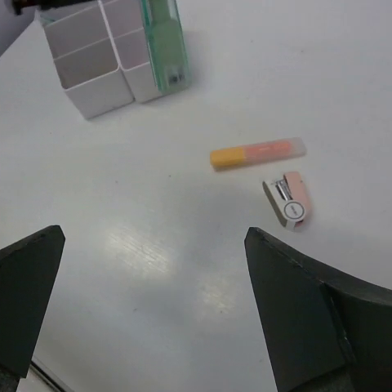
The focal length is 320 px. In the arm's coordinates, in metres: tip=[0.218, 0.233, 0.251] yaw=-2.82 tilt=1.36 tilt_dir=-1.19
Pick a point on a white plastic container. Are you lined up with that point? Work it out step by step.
White plastic container: at (108, 57)
Where the gripper would land if it went straight down: (219, 307)
Offset right in the image: about -0.132 m
Offset up in the image: about 0.359 m
Image right, in the arm's axes = (cos(yaw), sin(yaw)) = (cos(-2.82), sin(-2.82)) = (-0.949, -0.316)
Image up, in the arm's axes = (-sin(yaw), cos(yaw)) = (0.316, -0.949)
Move = offset right * image right + offset up * image up = -0.132 * (-0.949, -0.316) + 0.359 * (0.316, -0.949) = (0.239, -0.299) m
Goal = tip + move = (0.218, 0.233) + (0.239, -0.299) = (0.457, -0.066) m
Length of the move = sqrt(0.239^2 + (-0.299)^2) = 0.383 m
Lined up (within 0.02 m)? 0.383 >= 0.02, so no
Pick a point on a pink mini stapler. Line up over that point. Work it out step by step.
Pink mini stapler: at (290, 200)
Where the gripper would land if it went straight down: (219, 307)
Offset right in the image: about 0.091 m
Offset up in the image: about 0.110 m
Image right, in the arm's axes = (cos(yaw), sin(yaw)) = (cos(-2.82), sin(-2.82)) = (-0.949, -0.316)
Image up, in the arm's axes = (-sin(yaw), cos(yaw)) = (0.316, -0.949)
Move = offset right * image right + offset up * image up = 0.091 * (-0.949, -0.316) + 0.110 * (0.316, -0.949) = (-0.052, -0.133) m
Goal = tip + move = (0.218, 0.233) + (-0.052, -0.133) = (0.166, 0.100) m
Length of the move = sqrt((-0.052)^2 + (-0.133)^2) = 0.143 m
Lined up already (within 0.02 m)? 0.143 >= 0.02, so no
